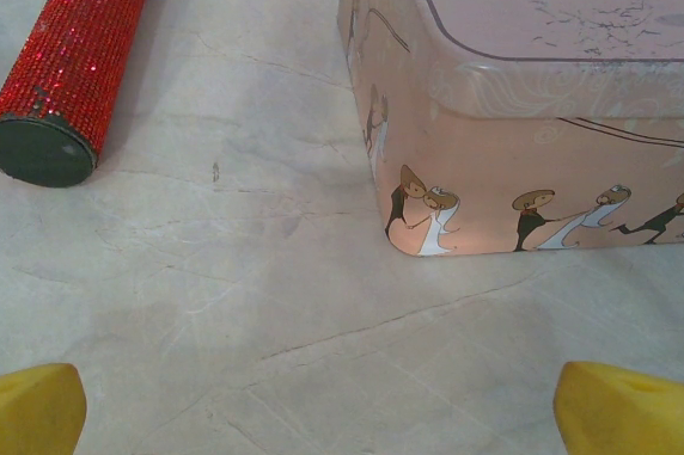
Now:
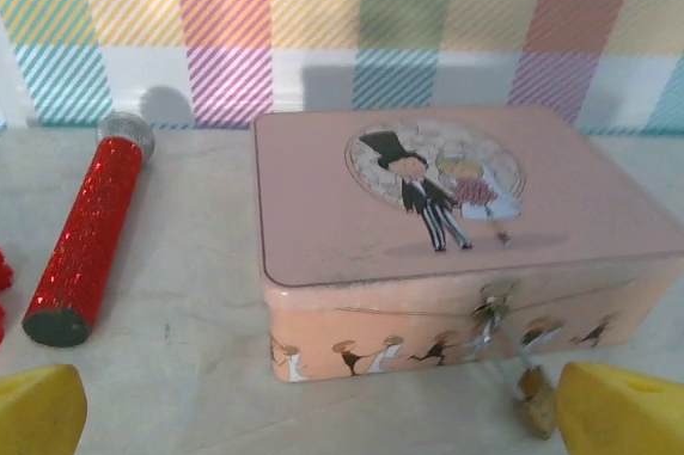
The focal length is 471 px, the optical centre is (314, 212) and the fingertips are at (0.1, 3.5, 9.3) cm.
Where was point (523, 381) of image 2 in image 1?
out of view
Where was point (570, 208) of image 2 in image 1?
out of view
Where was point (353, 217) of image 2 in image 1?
out of view
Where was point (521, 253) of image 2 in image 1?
out of view
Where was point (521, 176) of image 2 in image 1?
out of view
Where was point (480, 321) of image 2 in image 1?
out of view
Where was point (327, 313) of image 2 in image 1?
[540, 128]
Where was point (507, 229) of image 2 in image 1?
out of view
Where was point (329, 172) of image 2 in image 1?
out of view
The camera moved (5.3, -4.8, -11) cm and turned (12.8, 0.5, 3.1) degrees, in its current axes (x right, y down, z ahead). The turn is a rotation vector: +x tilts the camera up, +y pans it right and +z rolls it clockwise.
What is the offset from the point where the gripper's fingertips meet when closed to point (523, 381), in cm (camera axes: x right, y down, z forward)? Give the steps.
In image 1: out of view, so can't triangulate
Estimated depth ≈ 25.9 cm
Right of the camera ≈ 11.6 cm
Down from the camera ≈ 9.4 cm
Offset = (right, down, depth) - fingertips = (11.6, 9.4, 25.9) - (0.1, 3.5, 9.3) = (11.5, 5.9, 16.6) cm
If I closed now, would that point be between the fingertips? no
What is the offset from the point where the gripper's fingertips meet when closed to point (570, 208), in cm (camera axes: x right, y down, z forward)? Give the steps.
In image 1: out of view, so can't triangulate
Estimated depth ≈ 27.6 cm
Right of the camera ≈ 15.2 cm
Down from the camera ≈ -0.3 cm
Offset = (right, down, depth) - fingertips = (15.2, -0.3, 27.6) - (0.1, 3.5, 9.3) = (15.1, -3.8, 18.3) cm
If I closed now, would that point be between the fingertips? no
